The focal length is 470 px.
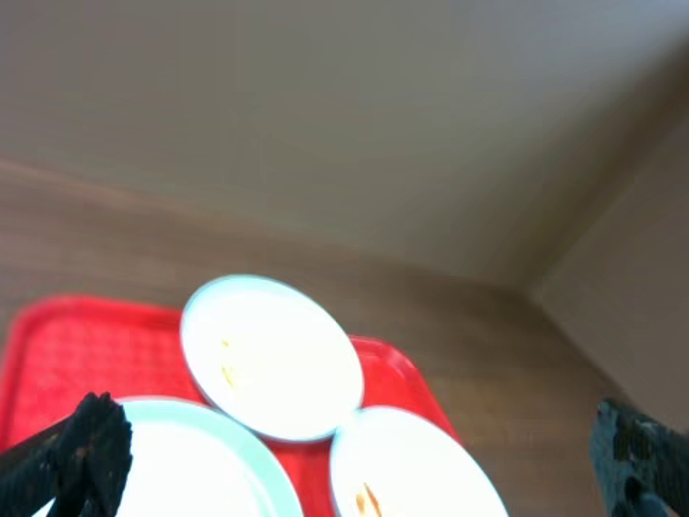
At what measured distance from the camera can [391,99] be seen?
0.654 meters

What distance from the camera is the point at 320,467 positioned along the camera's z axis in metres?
0.391

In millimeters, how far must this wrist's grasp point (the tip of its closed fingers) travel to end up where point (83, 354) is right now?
345

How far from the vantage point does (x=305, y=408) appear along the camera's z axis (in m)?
0.429

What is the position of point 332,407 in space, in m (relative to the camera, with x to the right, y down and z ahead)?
(-0.011, 0.139, 0.436)

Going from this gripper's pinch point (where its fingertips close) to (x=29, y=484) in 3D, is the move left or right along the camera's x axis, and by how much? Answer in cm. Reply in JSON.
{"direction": "left", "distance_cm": 4.9}

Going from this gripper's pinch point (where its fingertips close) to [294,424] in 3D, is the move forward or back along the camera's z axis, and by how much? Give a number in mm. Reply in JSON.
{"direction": "forward", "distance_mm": 307}

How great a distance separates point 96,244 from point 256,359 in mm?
206

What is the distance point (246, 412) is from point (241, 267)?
235 mm

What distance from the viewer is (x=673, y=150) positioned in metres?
0.880

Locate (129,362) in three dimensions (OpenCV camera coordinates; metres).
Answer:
(-0.174, 0.085, 0.382)

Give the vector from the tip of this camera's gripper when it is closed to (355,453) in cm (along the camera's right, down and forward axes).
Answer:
(0.8, 13.9, 31.8)

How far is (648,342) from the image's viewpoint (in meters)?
0.852

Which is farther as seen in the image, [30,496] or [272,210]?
[272,210]

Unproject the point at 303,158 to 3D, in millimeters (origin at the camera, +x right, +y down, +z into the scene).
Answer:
(-57, -141, 664)

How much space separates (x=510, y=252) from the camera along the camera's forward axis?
975 mm

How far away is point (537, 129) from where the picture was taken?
0.787 m

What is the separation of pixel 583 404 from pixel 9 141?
0.887 m

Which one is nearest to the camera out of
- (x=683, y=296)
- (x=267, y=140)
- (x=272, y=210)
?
(x=267, y=140)

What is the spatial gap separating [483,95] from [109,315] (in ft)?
1.935

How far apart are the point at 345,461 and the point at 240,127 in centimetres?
42.2

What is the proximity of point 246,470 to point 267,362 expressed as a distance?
0.119 meters

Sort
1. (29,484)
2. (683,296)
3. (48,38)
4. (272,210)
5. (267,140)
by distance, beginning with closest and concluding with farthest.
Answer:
(29,484) < (48,38) < (267,140) < (272,210) < (683,296)

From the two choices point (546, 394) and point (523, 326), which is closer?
point (546, 394)

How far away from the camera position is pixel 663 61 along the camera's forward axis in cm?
79.2

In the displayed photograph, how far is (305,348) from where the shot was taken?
0.492 m

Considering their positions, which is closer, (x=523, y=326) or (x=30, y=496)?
(x=30, y=496)
